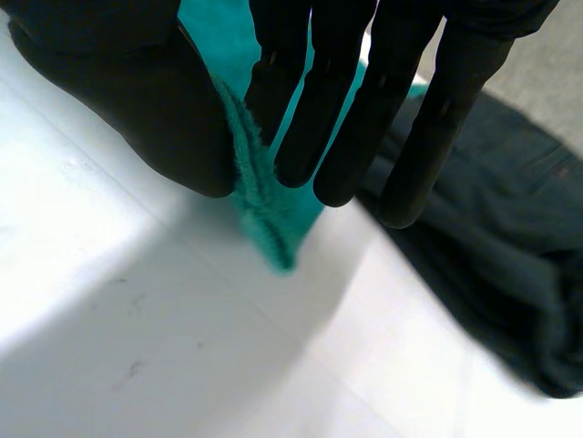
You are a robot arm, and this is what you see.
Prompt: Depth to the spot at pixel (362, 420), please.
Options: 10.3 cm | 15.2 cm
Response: 15.2 cm

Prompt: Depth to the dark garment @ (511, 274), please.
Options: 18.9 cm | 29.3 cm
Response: 18.9 cm

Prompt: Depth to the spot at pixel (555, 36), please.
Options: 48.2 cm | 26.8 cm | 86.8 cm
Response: 48.2 cm

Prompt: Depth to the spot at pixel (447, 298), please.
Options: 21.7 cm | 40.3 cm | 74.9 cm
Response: 21.7 cm

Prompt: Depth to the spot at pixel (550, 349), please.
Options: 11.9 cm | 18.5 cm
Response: 18.5 cm

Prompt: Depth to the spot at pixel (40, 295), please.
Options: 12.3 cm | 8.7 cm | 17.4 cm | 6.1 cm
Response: 12.3 cm

